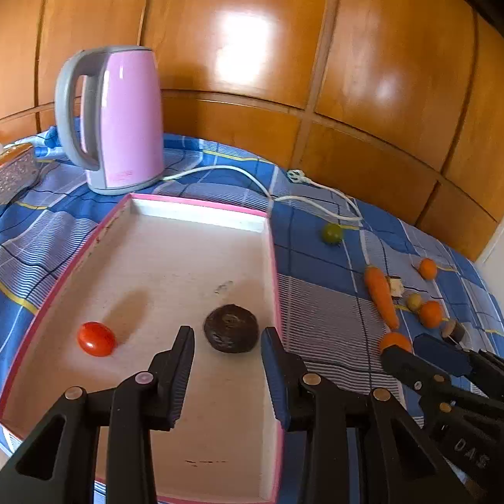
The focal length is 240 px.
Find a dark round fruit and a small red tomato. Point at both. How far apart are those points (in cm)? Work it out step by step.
Dark round fruit: at (231, 329), depth ~ 17.5 cm
Small red tomato: at (95, 338), depth ~ 15.0 cm
Gap across the image ~ 9.9 cm
Depth gap = 17.5 - 15.0 = 2.5 cm
Straight-line distance = sqrt(gap across the image**2 + depth gap**2) = sqrt(9.9**2 + 2.5**2) = 10.2 cm
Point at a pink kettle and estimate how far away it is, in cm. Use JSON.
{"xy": [121, 147], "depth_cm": 29.4}
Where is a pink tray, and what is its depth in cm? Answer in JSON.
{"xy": [162, 261], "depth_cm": 24.7}
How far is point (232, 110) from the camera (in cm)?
42.3
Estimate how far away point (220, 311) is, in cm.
18.7
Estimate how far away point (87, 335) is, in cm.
14.8
